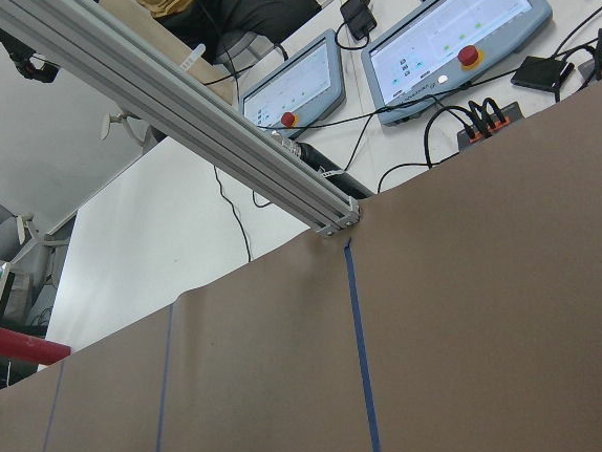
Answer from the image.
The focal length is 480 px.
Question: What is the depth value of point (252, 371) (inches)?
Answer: Point (252, 371) sits about 27.2 in away.

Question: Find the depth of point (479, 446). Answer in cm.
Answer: Roughly 45.6 cm from the viewpoint.

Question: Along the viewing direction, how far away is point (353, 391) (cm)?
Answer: It's roughly 56.9 cm from the lens.

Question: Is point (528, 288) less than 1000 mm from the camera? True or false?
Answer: true

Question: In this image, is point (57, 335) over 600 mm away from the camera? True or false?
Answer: true

